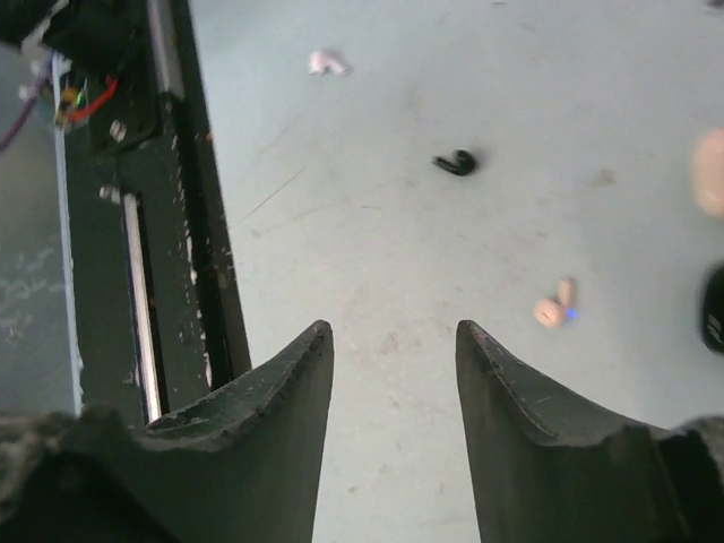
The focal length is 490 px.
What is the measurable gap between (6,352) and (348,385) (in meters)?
0.323

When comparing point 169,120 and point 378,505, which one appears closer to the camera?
point 378,505

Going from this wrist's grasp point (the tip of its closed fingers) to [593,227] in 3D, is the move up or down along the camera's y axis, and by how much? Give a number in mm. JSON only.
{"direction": "up", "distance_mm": 45}

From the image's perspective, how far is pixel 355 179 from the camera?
356 millimetres

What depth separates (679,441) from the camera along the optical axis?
0.117 ft

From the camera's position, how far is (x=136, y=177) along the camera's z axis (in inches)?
16.97

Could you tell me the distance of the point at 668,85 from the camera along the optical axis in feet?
0.951

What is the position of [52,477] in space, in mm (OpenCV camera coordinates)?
(-22, 15, 36)

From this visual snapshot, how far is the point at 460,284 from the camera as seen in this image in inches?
12.33

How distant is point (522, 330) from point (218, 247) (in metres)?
0.244

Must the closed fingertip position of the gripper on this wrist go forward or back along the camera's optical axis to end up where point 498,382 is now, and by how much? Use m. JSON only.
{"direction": "back", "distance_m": 0.057}

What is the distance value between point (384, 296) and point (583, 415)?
257mm

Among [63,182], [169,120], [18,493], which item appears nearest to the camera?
[18,493]

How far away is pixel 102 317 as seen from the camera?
16.16 inches

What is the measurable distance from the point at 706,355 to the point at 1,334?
54.4 cm

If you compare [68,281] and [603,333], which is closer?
[603,333]

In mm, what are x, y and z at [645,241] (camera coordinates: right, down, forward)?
(169, -18, 278)

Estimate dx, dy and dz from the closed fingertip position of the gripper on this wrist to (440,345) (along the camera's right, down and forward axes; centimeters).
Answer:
(4.1, 2.9, 16.1)

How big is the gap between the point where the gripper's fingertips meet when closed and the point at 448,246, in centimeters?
18.2

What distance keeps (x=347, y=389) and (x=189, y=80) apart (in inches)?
12.72

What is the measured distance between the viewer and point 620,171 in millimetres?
290

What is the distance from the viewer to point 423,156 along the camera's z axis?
1.116ft

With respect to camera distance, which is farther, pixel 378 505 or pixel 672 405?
pixel 378 505

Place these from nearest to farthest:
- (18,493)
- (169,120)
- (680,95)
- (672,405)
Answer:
1. (18,493)
2. (672,405)
3. (680,95)
4. (169,120)

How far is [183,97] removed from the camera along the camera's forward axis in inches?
17.85

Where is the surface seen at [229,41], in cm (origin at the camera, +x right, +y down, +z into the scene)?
(-11.4, -19.9, 42.8)

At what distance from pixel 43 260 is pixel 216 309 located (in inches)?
7.40
